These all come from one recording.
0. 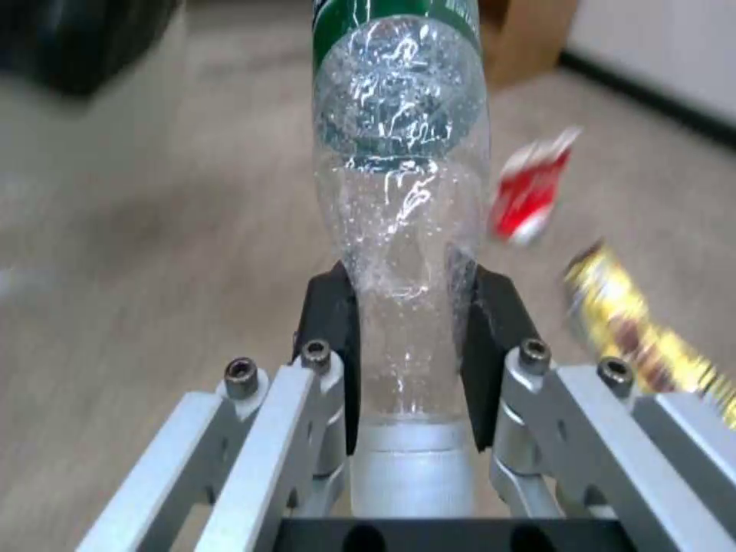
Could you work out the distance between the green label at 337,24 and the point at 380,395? 0.085 m.
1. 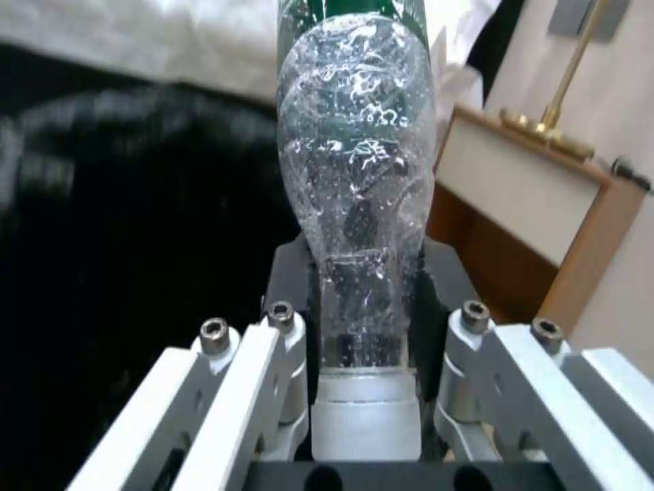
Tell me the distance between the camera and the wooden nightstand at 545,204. 0.739 m.
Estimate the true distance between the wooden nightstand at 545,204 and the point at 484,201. 0.143 m.
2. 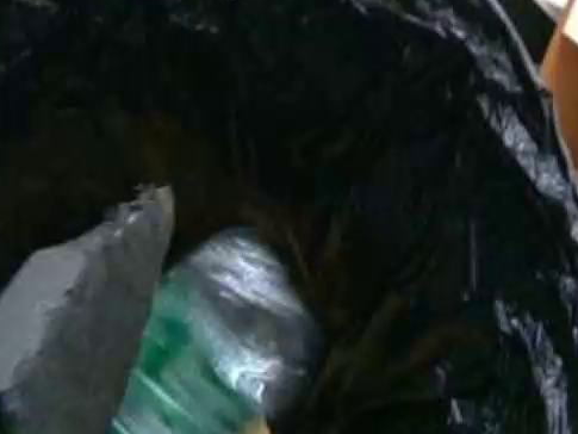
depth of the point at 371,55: 0.217 m.
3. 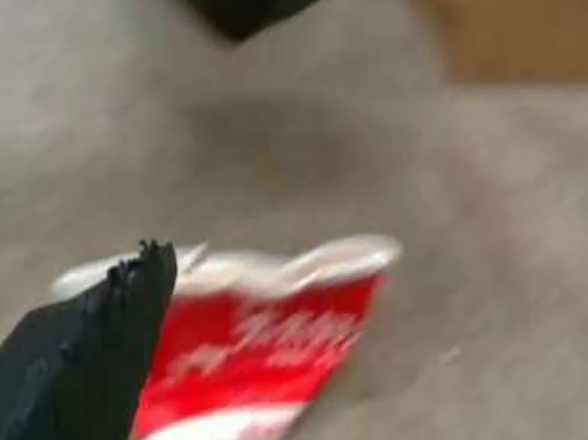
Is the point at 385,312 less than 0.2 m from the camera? No.
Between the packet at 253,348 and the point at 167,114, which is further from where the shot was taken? The point at 167,114.
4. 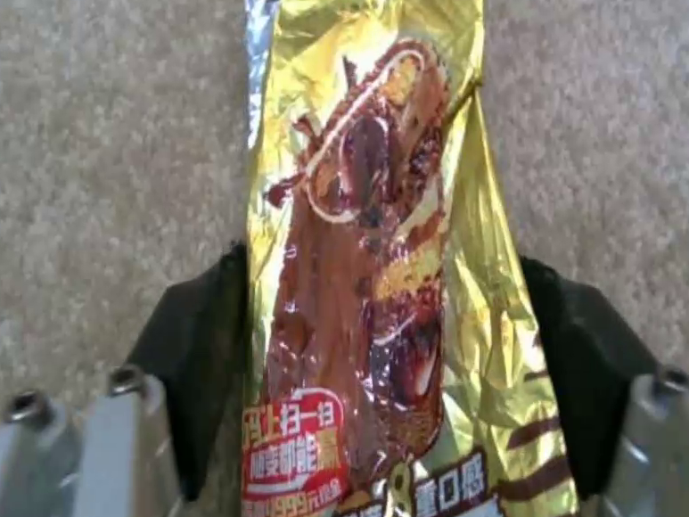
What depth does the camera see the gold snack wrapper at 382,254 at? 0.112 m.
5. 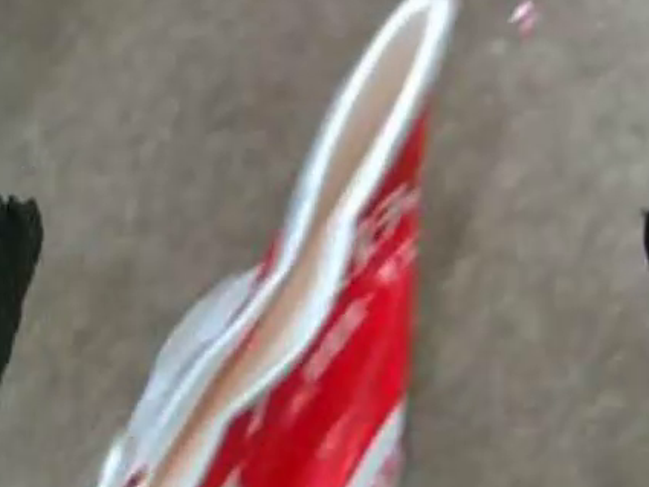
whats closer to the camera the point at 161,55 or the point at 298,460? The point at 298,460.
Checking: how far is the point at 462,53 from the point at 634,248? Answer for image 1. 0.604 m.
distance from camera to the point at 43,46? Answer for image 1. 0.464 m.
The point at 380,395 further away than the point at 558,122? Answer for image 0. No.
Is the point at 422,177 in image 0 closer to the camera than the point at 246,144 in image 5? Yes.
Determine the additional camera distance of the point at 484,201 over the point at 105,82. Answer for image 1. 0.331 m.
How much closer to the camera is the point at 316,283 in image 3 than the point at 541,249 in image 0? 0.196 m.
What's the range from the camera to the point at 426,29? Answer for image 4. 0.130 m.
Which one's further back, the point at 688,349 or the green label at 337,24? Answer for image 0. The point at 688,349.
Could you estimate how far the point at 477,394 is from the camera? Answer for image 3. 0.370 m.
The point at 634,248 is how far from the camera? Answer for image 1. 0.869 m.
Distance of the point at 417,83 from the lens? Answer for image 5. 0.168 m.
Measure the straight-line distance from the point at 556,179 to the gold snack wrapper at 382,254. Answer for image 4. 0.068 m.
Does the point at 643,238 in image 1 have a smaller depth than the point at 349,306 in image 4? No.
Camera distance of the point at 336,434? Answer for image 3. 0.336 m.
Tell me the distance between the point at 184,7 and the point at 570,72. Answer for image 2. 0.891 m.
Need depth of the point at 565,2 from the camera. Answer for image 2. 0.893 m.
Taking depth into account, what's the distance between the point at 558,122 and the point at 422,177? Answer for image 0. 0.809 m.
